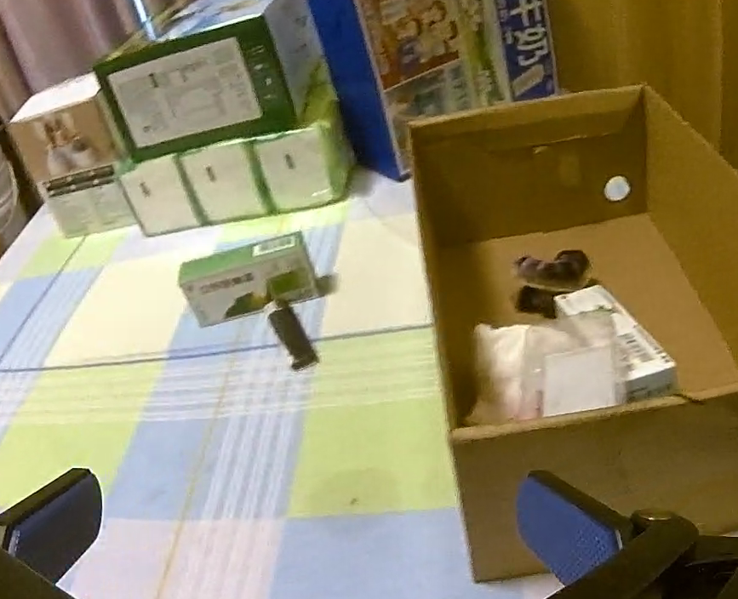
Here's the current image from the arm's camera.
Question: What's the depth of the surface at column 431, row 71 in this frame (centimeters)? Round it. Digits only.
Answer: 68

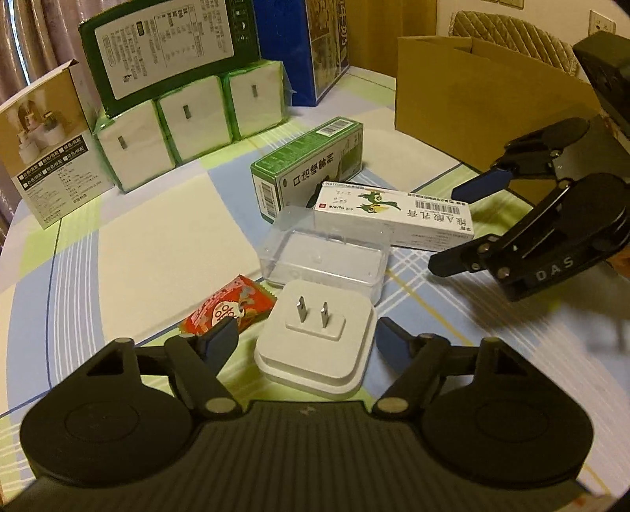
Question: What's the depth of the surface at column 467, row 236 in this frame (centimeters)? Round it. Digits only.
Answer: 20

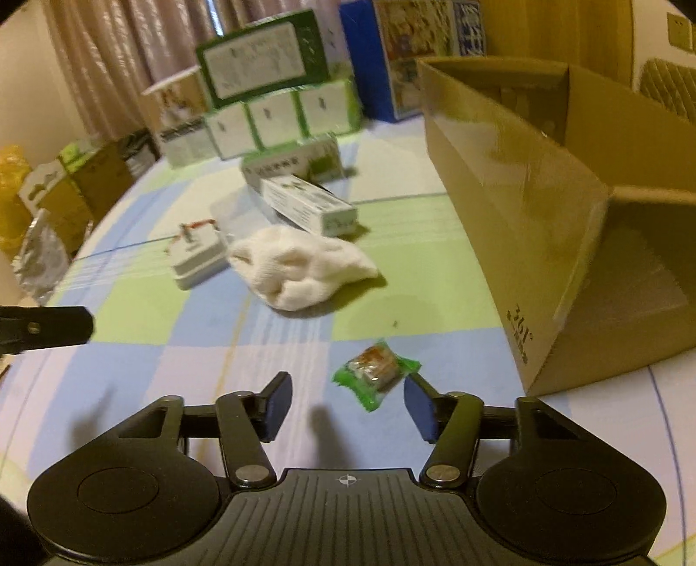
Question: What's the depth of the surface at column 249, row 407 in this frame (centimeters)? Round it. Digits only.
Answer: 10

